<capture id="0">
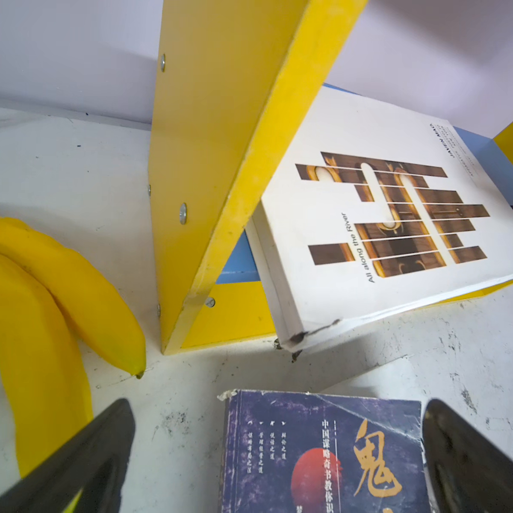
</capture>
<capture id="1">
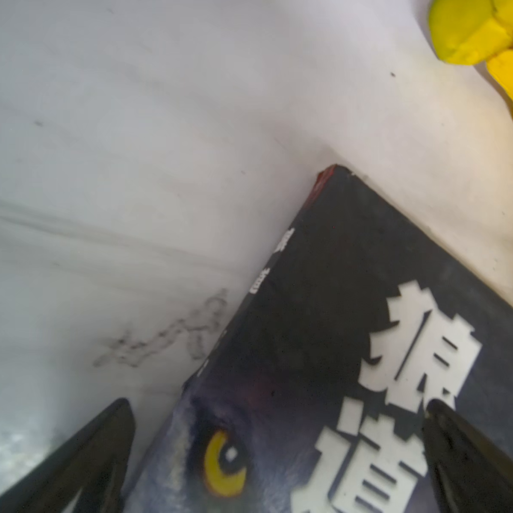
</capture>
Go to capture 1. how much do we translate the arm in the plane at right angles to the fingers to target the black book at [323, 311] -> 1.4 centimeters right / 2.5 centimeters up
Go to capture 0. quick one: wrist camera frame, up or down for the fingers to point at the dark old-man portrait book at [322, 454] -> down
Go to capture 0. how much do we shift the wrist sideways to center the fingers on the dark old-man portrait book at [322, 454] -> 2.8 centimeters right
